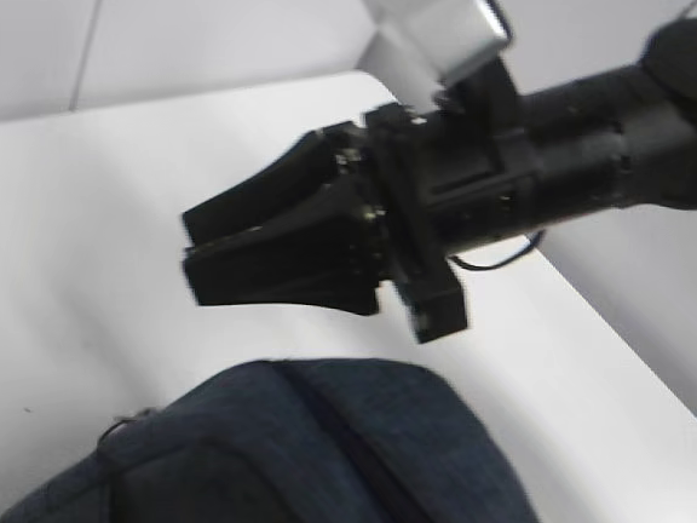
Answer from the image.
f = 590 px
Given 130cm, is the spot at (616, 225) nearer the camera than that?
Yes.
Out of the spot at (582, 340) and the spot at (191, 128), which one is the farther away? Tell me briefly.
The spot at (582, 340) is more distant.
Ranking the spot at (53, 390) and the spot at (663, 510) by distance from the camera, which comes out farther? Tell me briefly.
The spot at (663, 510) is the more distant one.
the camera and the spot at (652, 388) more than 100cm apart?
No.
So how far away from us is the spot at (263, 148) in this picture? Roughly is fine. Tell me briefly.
I'd say 53cm.
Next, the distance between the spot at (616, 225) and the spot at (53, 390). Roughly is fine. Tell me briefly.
My estimate is 55cm.
